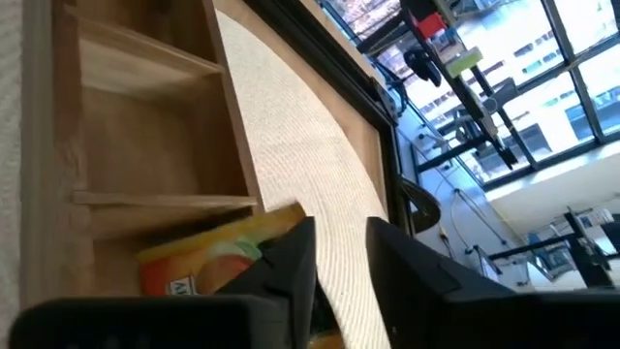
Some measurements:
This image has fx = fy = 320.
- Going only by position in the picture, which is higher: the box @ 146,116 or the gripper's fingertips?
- The box @ 146,116.
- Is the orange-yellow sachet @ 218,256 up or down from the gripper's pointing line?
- Down.
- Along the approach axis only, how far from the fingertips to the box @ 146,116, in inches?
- 2.9in.
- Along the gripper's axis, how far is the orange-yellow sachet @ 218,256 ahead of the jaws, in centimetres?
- 1.4cm.
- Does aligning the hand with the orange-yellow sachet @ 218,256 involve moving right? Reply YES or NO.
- NO.
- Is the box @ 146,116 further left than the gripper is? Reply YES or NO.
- YES.
